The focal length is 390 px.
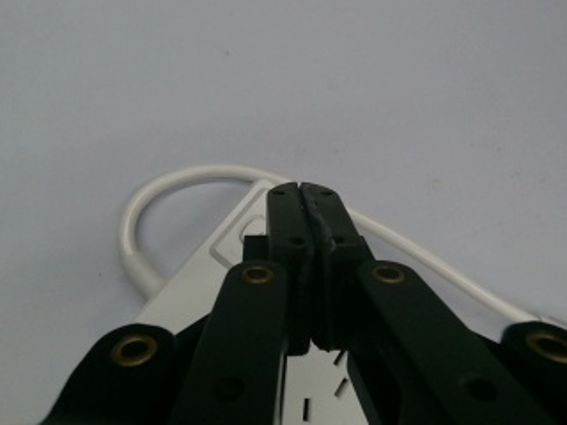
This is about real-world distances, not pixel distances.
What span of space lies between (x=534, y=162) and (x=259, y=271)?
0.233 m

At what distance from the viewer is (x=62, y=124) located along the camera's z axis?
7.23 inches

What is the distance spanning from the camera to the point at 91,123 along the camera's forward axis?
18.7cm

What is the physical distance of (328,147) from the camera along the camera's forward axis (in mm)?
212

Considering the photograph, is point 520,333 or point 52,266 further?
point 52,266

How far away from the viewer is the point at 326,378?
145 mm

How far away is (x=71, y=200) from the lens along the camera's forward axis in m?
0.171

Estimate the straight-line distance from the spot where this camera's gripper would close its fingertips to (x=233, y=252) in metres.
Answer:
0.048

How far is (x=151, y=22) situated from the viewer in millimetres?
217

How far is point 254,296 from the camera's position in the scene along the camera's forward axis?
0.224ft

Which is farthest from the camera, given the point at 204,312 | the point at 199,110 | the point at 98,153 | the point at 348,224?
the point at 199,110

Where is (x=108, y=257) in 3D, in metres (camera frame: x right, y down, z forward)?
(-0.077, 0.020, 0.166)

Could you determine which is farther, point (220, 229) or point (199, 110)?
point (199, 110)

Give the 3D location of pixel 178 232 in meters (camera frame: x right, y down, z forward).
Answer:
(-0.049, 0.009, 0.177)

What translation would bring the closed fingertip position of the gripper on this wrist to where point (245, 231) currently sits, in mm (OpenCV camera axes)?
(-22, 0, 43)

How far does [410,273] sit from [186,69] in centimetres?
18.0

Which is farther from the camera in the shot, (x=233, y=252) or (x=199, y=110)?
(x=199, y=110)

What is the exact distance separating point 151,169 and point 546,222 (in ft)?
0.728

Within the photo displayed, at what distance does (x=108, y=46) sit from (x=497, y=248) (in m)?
0.237

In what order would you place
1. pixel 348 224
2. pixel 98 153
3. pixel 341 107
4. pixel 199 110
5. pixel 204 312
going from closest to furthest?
pixel 348 224 → pixel 204 312 → pixel 98 153 → pixel 199 110 → pixel 341 107

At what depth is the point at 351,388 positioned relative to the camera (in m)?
0.145

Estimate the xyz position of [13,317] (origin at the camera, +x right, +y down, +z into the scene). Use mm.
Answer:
(-108, 42, 150)

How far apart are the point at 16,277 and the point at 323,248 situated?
5.52 inches

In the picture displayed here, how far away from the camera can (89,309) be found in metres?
0.158

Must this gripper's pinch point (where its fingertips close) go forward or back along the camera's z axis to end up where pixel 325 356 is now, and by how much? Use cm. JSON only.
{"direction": "forward", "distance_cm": 3.4}

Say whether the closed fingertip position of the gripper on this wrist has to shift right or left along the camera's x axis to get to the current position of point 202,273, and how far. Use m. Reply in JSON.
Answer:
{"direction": "left", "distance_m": 0.038}

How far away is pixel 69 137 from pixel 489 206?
22.6 centimetres
